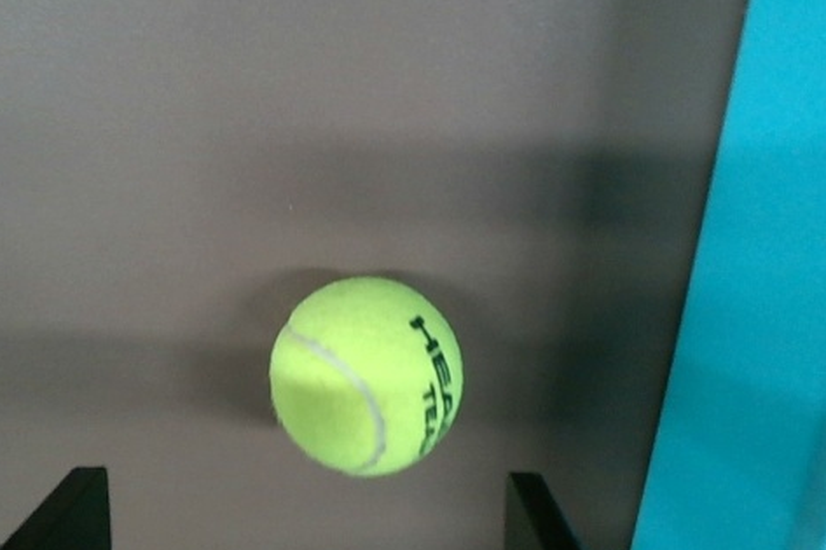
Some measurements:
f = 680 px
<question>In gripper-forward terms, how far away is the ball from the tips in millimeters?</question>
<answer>The gripper's remaining advance to be level with the ball is 34mm.</answer>
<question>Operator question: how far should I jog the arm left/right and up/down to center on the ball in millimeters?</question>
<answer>The horizontal and vertical correction to target the ball is 14mm right and 22mm up.</answer>
